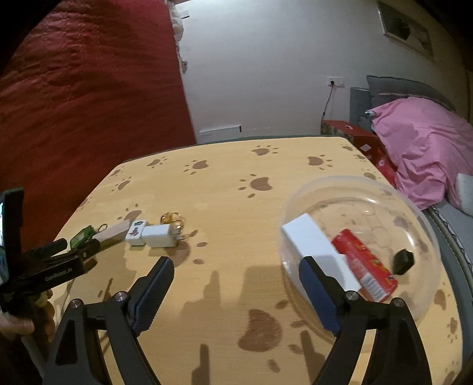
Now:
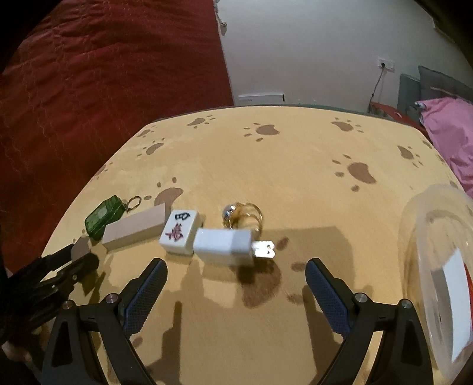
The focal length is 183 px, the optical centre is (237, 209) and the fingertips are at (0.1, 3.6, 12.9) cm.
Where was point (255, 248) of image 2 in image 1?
[174, 234]
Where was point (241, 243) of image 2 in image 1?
[165, 230]
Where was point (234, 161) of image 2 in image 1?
[174, 190]
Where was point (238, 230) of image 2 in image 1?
[165, 224]
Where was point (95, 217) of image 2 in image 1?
[76, 239]
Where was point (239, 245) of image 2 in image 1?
[163, 231]
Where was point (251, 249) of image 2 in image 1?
[171, 234]
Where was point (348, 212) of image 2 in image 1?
[241, 211]
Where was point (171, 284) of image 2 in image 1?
[131, 264]
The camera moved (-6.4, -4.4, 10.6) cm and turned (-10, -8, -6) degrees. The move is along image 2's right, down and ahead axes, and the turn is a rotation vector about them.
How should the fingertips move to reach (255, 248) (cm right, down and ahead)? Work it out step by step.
Match in image 1: (174, 234)
Lens distortion: too large to triangulate
Estimated depth ≈ 13.0 cm
Right of the camera = (x − centre x) × depth ÷ focal length = (255 − 237) × 13.0 ÷ 183 = 1.3 cm
Down from the camera = (y − centre y) × depth ÷ focal length = (248 − 209) × 13.0 ÷ 183 = 2.8 cm
From the fingertips = (right, down, depth) − fingertips = (1.3, 2.8, 13.0) − (0.1, 3.6, 12.9) = (1.2, -0.8, 0.1) cm
If I closed now, would that point be between the fingertips? yes
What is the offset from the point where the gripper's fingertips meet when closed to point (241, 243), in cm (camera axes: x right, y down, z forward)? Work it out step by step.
Match in image 1: (165, 230)
Lens distortion: small
With the camera's turn undone = (165, 230) rotated by (10, 8, 6) degrees = (193, 192)
Disparity in y = 192 − 243 = -51 px
Pixels from centre = 192 − 209 = -17 px
Depth = (focal length × move down − pixels from centre × move ahead) ÷ disparity = (183 × (-4.4) − (-17) × 10.6) ÷ (-51) = (-805.2 − (-180.2)) ÷ (-51) = -625 ÷ (-51) = 12.3 cm
Right of the camera = (x − centre x) × depth ÷ focal length = (241 − 237) × 12.3 ÷ 183 = 0.3 cm
Down from the camera = (y − centre y) × depth ÷ focal length = (243 − 209) × 12.3 ÷ 183 = 2.3 cm
From the fingertips = (right, down, depth) − fingertips = (0.3, 2.3, 12.3) − (0.1, 3.6, 12.9) = (0.2, -1.3, -0.6) cm
If I closed now, would that point be between the fingertips? maybe
